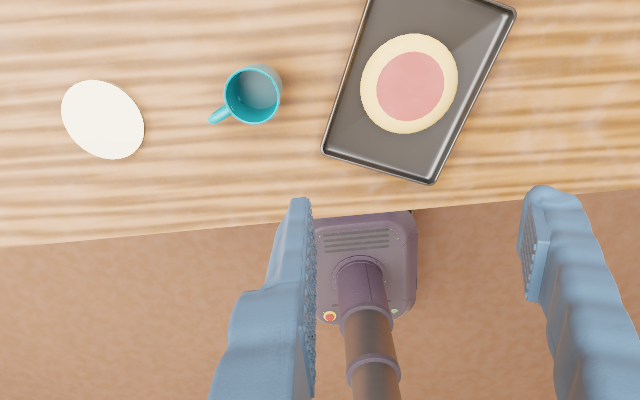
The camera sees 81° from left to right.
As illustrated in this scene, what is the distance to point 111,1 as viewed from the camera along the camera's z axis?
1.359ft

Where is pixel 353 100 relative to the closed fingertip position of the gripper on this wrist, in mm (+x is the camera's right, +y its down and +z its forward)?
(44, -135, 256)

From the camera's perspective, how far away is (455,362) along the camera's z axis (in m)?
1.826

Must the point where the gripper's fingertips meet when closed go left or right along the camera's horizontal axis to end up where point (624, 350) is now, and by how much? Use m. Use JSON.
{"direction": "right", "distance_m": 0.082}

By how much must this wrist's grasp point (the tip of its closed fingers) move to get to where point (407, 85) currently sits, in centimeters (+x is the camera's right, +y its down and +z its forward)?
(10.6, -14.8, 23.9)

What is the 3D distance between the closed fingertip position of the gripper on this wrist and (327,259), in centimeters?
111.9

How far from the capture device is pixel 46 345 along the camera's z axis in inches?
69.76

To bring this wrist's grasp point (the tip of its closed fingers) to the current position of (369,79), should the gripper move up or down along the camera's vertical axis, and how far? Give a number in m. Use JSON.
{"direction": "up", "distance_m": 0.155}

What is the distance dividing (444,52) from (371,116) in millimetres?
108

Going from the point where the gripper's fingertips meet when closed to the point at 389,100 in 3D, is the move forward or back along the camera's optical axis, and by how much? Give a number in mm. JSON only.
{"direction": "forward", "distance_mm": 247}

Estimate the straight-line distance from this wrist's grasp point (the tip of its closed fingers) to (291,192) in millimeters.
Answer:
320

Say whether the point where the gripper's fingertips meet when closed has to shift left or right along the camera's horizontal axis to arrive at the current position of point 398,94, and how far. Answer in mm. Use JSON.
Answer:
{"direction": "right", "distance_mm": 96}

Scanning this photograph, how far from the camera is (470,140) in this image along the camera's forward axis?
0.487m

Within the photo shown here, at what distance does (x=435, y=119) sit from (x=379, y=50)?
109 millimetres

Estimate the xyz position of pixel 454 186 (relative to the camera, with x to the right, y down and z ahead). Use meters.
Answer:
(0.184, -0.019, 0.517)

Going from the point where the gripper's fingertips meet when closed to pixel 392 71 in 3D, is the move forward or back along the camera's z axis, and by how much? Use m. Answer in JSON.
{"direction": "forward", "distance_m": 0.232}

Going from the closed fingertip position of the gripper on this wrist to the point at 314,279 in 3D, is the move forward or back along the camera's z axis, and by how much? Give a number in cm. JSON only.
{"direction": "back", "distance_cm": 3.3}

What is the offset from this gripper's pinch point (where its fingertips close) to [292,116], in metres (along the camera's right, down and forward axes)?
(-0.031, -0.118, 0.269)

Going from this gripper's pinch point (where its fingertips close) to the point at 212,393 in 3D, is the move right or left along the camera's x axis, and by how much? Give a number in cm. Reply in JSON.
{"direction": "left", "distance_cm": 2.4}

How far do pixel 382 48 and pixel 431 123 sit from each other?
11.0 centimetres
